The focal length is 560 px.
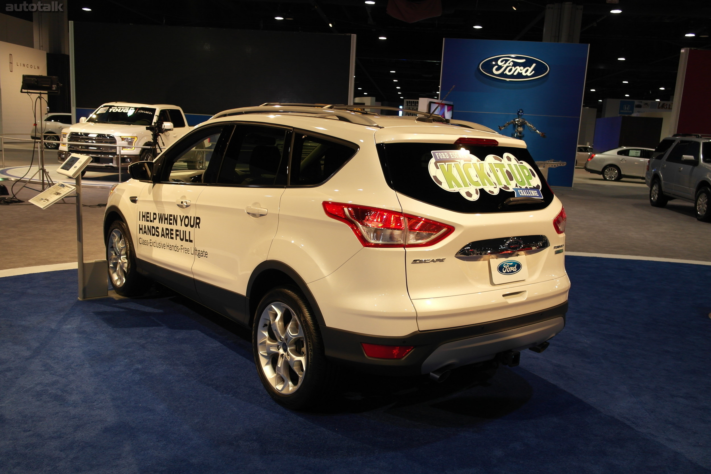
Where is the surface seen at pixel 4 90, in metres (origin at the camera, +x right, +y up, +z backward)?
(-15.97, 6.67, -25.28)

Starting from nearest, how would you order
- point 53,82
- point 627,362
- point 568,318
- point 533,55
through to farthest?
point 627,362 < point 568,318 < point 53,82 < point 533,55

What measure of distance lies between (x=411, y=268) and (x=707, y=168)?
11871mm

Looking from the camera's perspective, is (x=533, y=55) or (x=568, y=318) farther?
(x=533, y=55)

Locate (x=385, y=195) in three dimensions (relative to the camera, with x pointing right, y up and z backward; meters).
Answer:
(0.14, 0.20, -2.66)

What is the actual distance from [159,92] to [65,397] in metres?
17.4

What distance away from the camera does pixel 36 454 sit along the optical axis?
2.63 m

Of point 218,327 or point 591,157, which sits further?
point 591,157

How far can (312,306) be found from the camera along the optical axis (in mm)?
2885

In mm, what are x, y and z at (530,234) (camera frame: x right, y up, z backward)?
(955, 16, -3031)

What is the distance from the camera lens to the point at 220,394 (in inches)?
131

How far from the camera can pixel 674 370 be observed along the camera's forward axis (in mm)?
3959

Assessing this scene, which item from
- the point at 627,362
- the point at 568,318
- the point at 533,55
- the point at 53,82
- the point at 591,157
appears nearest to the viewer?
the point at 627,362

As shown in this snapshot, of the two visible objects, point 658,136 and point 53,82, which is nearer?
point 53,82

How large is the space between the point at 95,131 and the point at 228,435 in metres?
11.5

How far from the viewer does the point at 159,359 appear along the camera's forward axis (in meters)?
3.79

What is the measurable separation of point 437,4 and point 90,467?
17.4 metres

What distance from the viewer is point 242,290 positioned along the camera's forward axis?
3449 mm

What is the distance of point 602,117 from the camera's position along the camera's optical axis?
41062 millimetres

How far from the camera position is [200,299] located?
396 centimetres

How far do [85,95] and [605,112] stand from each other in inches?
1409

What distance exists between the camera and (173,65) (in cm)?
1852

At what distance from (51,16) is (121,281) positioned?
1089 inches
